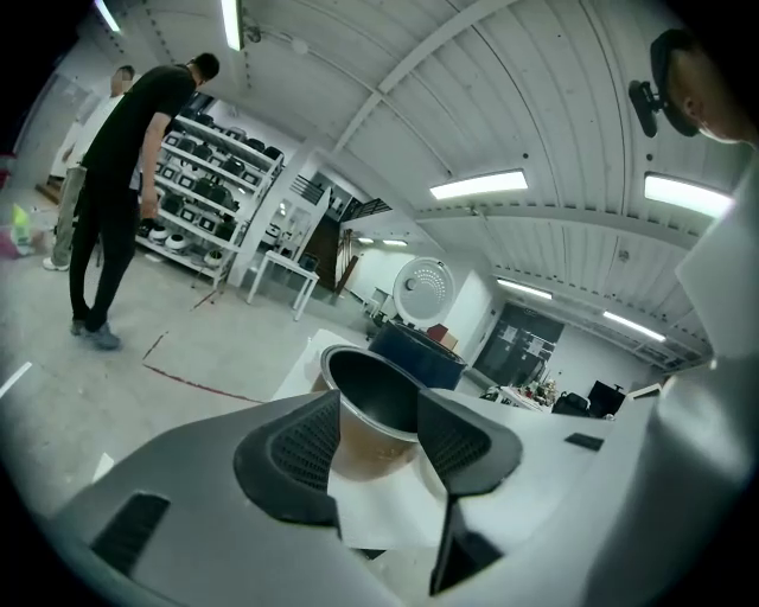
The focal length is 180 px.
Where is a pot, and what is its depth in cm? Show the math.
Position in the image: (401, 344)
Edges: (379, 331), (458, 380)
Apparent size = √((458 - 379)² + (380 - 331)²) = 93 px
Physical size ≈ 24.1 cm
Distance from the camera = focal length × physical size / apparent size = 180 × 24.1 / 93 = 46.6 cm
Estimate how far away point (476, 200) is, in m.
2.213
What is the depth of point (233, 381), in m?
0.953
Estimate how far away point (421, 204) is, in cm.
314.0
